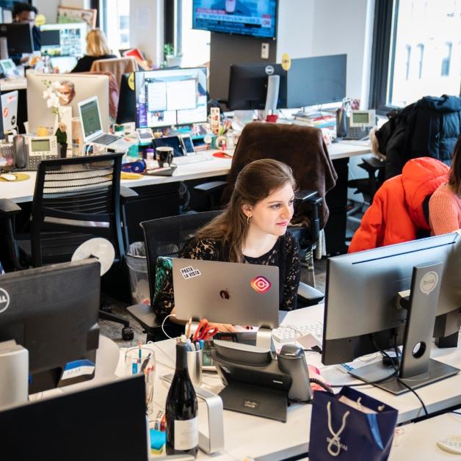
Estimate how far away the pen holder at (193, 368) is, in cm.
205.1
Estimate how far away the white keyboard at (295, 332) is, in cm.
249.4
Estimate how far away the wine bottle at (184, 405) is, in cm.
178.9
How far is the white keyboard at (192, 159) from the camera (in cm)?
471.1
